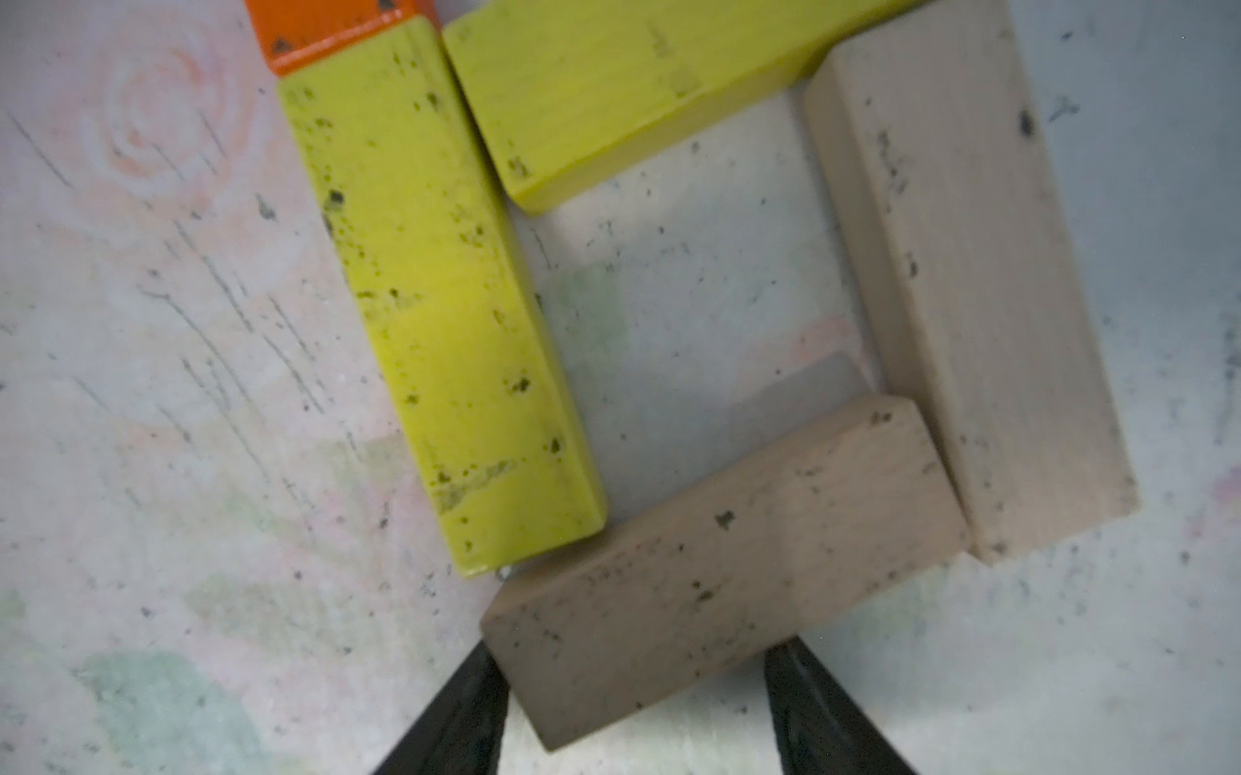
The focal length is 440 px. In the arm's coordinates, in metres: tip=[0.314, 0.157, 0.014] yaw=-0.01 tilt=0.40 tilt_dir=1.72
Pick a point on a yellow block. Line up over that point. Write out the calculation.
Yellow block: at (403, 181)
Spot straight below the gripper: (629, 650)
Error right in the image ≈ -0.040 m
Error up in the image ≈ 0.088 m
Image right, in the arm's axes = (cos(yaw), sin(yaw)) = (cos(-0.01), sin(-0.01)) = (1.000, -0.010)
Image up, in the arm's axes = (-sin(yaw), cos(yaw)) = (0.010, 1.000)
Move = error right × image right + error up × image up = -0.040 × (1.000, -0.010) + 0.088 × (0.010, 1.000) = (-0.039, 0.088) m
New position = tip + move = (0.314, 0.157) + (-0.039, 0.088) = (0.275, 0.245) m
Distance to move = √((-0.039)² + 0.088²) = 0.096 m
Lined up already (within 0.02 m)? 0.096 ≥ 0.02, so no
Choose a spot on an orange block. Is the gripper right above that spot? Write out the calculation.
Orange block: at (299, 30)
Spot straight below the gripper: (629, 650)
Error right in the image ≈ -0.058 m
Error up in the image ≈ 0.110 m
Image right, in the arm's axes = (cos(yaw), sin(yaw)) = (cos(-0.01), sin(-0.01)) = (1.000, -0.010)
Image up, in the arm's axes = (-sin(yaw), cos(yaw)) = (0.010, 1.000)
Move = error right × image right + error up × image up = -0.058 × (1.000, -0.010) + 0.110 × (0.010, 1.000) = (-0.057, 0.111) m
New position = tip + move = (0.314, 0.157) + (-0.057, 0.111) = (0.257, 0.268) m
Distance to move = √((-0.057)² + 0.111²) = 0.125 m
Lined up (within 0.02 m)? 0.125 ≥ 0.02, so no
